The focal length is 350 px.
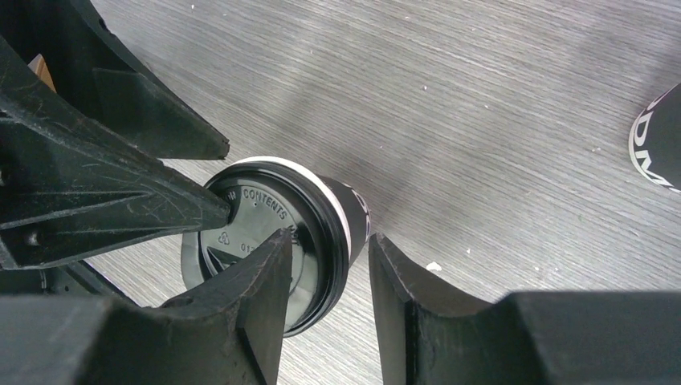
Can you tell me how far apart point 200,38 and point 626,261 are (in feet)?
1.22

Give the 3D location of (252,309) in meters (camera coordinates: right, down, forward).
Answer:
(-0.019, 0.025, 0.077)

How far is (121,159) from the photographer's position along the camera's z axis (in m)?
0.13

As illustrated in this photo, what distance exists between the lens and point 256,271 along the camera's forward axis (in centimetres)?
9.6

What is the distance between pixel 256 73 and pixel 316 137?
0.260 feet

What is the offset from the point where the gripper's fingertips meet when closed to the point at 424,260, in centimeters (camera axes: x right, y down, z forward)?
(6.8, 2.9, 10.9)

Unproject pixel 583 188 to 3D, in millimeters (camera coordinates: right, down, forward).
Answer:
(160, -6, 223)

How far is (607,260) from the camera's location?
0.22 meters

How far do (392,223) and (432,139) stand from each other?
0.07 meters

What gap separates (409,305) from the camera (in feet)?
0.23

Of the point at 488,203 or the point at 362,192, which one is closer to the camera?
the point at 488,203

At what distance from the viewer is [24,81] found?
104mm

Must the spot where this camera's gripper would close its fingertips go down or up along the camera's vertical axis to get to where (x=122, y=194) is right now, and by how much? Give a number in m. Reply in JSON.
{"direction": "up", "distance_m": 0.019}

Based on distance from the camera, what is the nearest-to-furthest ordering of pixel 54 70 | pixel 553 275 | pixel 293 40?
pixel 54 70, pixel 553 275, pixel 293 40

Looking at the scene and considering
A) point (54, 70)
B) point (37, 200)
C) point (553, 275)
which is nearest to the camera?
point (37, 200)

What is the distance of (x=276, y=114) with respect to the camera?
0.956 ft

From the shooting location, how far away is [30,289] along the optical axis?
14.02 inches

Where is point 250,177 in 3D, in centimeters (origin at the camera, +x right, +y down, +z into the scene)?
(-4.0, -0.9, 16.4)

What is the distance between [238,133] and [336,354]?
0.671 feet

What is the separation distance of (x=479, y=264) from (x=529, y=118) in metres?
0.11

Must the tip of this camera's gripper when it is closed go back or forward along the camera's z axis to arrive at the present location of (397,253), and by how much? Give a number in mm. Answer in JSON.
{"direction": "back", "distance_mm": 35}

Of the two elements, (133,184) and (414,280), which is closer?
(414,280)

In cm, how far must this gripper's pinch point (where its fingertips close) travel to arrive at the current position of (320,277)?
2.0

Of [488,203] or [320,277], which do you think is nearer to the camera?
[320,277]

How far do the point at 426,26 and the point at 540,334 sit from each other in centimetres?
26.1

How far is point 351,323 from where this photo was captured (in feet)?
0.91

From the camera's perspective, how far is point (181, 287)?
0.33 m
